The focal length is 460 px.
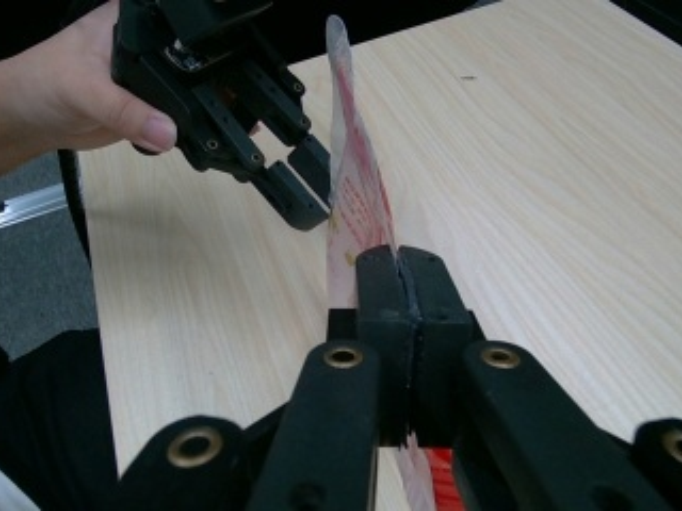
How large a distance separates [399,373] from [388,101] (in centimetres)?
39.8

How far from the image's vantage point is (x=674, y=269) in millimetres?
318

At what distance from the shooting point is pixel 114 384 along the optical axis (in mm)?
308

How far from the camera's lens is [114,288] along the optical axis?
351 millimetres

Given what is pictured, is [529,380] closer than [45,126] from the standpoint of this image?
Yes

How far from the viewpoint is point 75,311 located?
1058 millimetres

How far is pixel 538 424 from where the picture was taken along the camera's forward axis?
58 mm

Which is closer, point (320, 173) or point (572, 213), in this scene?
point (320, 173)

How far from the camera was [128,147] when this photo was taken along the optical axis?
0.438m

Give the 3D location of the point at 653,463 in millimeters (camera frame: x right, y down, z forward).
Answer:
(37, 25, 54)

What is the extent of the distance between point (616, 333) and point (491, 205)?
0.128 m

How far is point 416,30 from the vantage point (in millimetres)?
503

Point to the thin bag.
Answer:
(359, 179)

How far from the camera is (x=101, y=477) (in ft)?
1.125

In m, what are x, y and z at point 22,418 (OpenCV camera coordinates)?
(-0.248, 0.127, 0.365)

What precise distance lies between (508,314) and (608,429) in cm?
8.8

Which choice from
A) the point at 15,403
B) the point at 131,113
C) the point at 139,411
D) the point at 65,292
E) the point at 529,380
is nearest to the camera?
the point at 529,380

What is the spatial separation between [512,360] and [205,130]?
0.630ft
